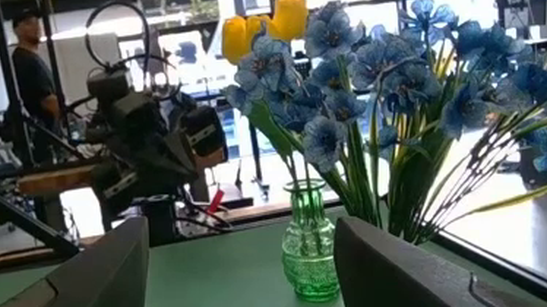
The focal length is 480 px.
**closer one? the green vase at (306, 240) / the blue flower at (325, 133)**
The blue flower

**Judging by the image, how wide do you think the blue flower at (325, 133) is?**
2.3 centimeters

